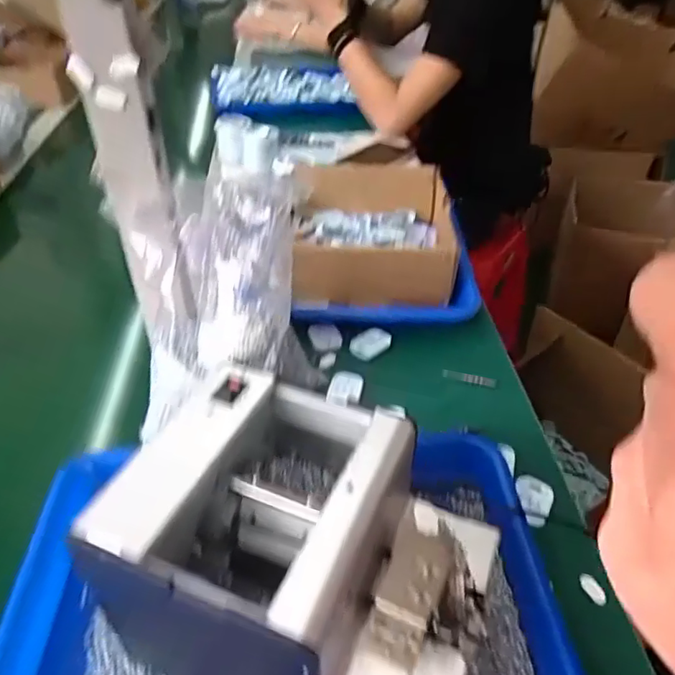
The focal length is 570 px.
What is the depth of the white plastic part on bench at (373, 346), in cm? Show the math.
Edge pixels: (351, 355), (389, 332)
True size ≈ 4.4 cm
Size in pixels = √((389 − 351)² + (355 − 332)²) = 44 px
Depth = focal length × true size ÷ size in pixels = 570 × 4.4 ÷ 44 = 57.0 cm
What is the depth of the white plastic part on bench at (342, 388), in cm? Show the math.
Edge pixels: (327, 388), (363, 388)
True size ≈ 3.3 cm
Size in pixels = 363 − 327 = 36 px
Depth = focal length × true size ÷ size in pixels = 570 × 3.3 ÷ 36 = 52.2 cm
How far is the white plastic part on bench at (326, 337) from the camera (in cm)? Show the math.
Edge pixels: (308, 338), (342, 338)
True size ≈ 3.4 cm
Size in pixels = 342 − 308 = 34 px
Depth = focal length × true size ÷ size in pixels = 570 × 3.4 ÷ 34 = 57.0 cm
